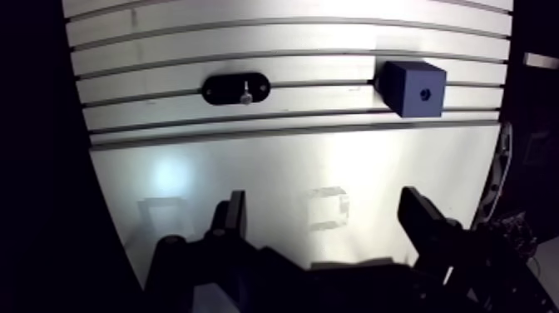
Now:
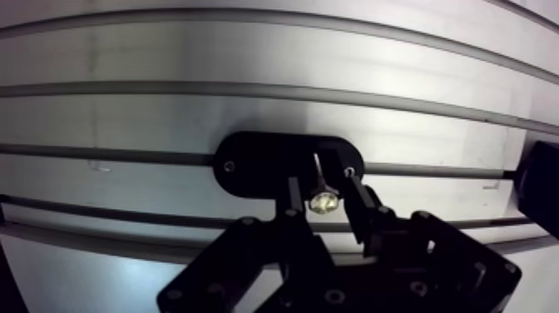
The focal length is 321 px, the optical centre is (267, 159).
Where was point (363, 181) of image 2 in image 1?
[275, 92]
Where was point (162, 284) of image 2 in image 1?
[184, 157]
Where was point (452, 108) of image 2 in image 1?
[320, 50]
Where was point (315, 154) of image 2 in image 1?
[245, 81]
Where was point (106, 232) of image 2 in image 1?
[153, 136]
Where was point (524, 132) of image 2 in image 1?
[373, 57]
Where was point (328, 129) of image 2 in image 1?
[252, 69]
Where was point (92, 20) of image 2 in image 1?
[136, 34]
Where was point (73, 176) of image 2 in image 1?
[134, 109]
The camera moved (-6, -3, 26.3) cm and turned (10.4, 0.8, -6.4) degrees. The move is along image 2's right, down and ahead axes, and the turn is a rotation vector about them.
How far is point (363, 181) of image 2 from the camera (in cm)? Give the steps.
Same point in image 1: (275, 92)
Lens distortion: small
Without the rotation = (275, 92) rotated by (-10.4, -0.8, 6.4) degrees = (274, 152)
Shift in x = 274 − 363 = -89 px
Pixels from centre = 274 − 267 = 7 px
Depth = (focal length × move right − pixels from centre × move ahead) / shift = (321 × (-6) − 7 × 26.3) / (-89) = (-1926 − 184.1) / (-89) = -2110.1 / (-89) = 23.7 cm
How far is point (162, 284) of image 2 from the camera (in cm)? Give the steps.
Same point in image 1: (184, 157)
Lens distortion: too large to triangulate
Estimated depth ≈ 23.9 cm
